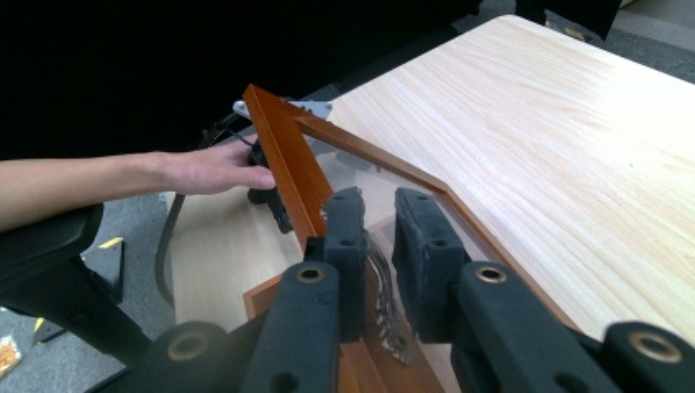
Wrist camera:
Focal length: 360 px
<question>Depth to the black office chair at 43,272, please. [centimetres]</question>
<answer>39 centimetres</answer>
